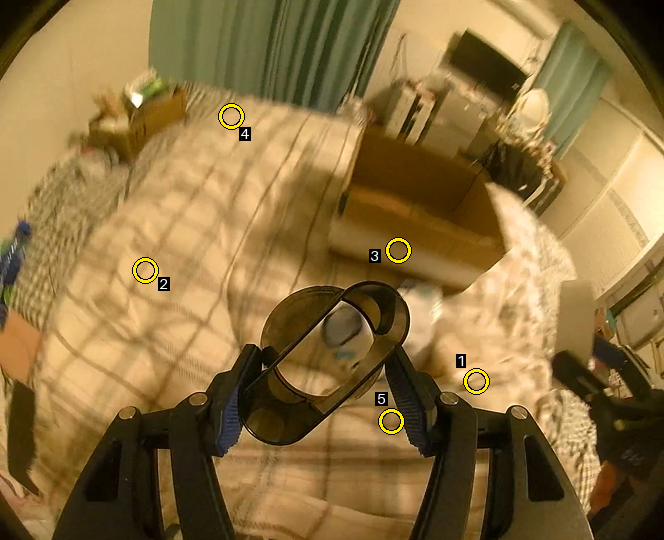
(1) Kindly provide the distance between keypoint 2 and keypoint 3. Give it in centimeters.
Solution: 27.8 cm
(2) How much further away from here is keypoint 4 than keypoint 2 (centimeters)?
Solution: 17.5 cm
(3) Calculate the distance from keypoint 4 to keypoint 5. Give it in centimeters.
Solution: 52.5 cm
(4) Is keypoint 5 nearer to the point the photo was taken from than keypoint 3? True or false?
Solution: true
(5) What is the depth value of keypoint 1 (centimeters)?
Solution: 23.5 cm
